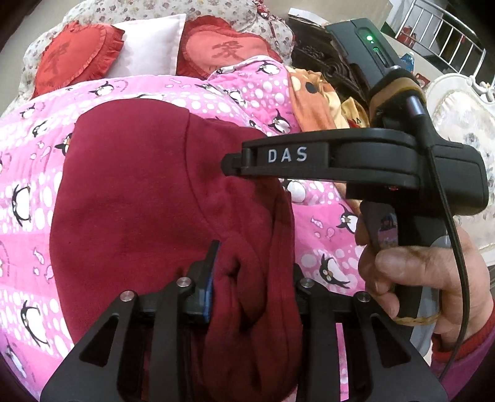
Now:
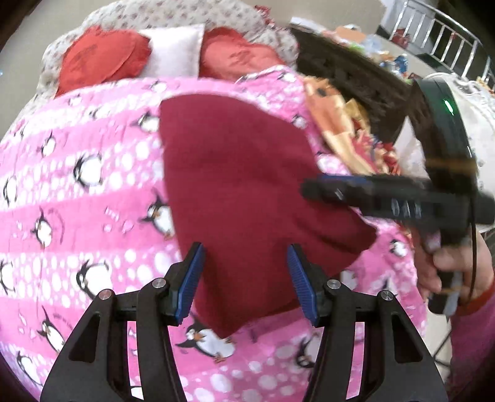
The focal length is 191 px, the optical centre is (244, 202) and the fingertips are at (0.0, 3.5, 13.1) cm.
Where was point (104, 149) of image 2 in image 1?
[32, 180]
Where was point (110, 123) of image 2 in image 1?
[40, 145]
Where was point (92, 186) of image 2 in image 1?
[25, 222]
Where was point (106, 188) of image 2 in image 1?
[33, 226]
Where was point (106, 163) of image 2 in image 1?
[33, 197]
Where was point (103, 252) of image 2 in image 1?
[35, 296]
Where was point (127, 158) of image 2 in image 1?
[47, 192]
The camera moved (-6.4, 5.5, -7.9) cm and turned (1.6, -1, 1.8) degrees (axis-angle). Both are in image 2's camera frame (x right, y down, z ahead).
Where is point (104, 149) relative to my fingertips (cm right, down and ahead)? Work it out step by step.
Same point in image 1: (32, 180)
Lens distortion: too large to triangulate
Depth by eye ≈ 19.8 cm
Right of the camera ≈ -18.8 cm
Down from the camera ≈ -7.1 cm
Offset = (right, down, depth) − fingertips = (-18.8, -7.1, 19.8) − (0.0, 3.5, 13.1) = (-18.8, -10.6, 6.7) cm
Between the fingers? no
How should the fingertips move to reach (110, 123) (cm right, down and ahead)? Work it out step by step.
Same point in image 1: (40, 145)
Lens distortion: too large to triangulate
Depth by eye ≈ 21.1 cm
Right of the camera ≈ -19.8 cm
Down from the camera ≈ -11.6 cm
Offset = (right, down, depth) − fingertips = (-19.8, -11.6, 21.1) − (0.0, 3.5, 13.1) = (-19.8, -15.1, 8.0) cm
Between the fingers? no
